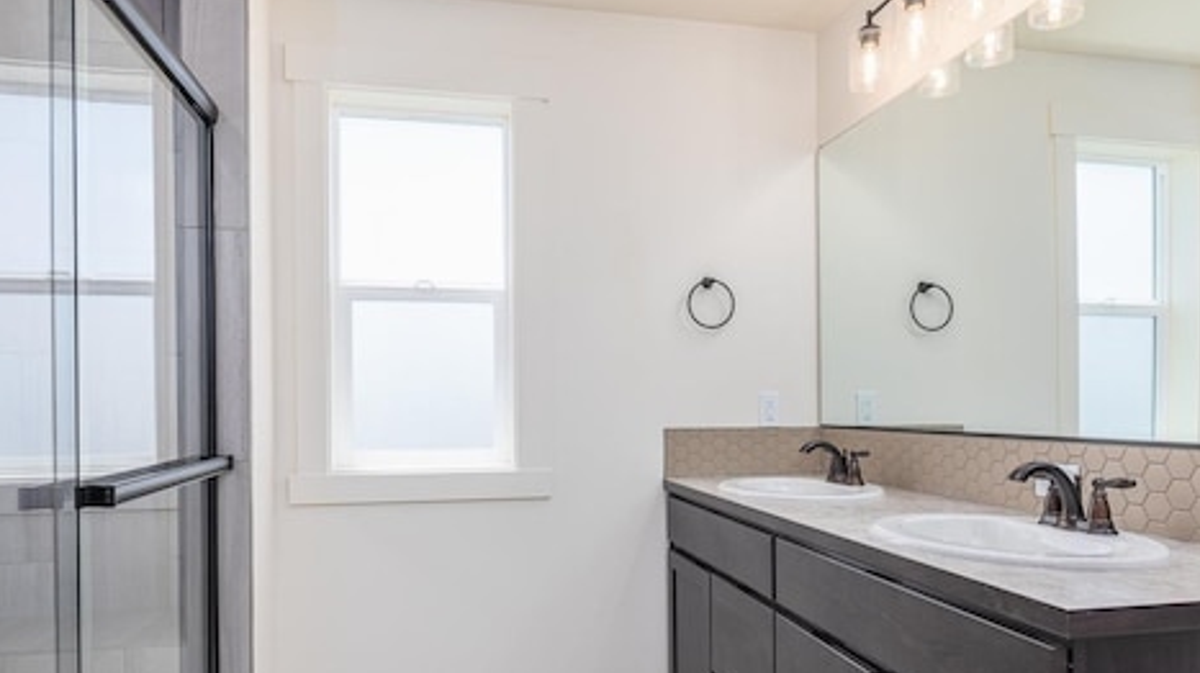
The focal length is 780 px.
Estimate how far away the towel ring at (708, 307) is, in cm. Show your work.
Endpoints: (710, 275), (710, 331)
Actual span ≈ 19.1 cm
Span in pixels = 331 - 275 = 56 px
Distance = focal length × actual span / span in pixels = 780 × 19.1 / 56 = 266.0 cm
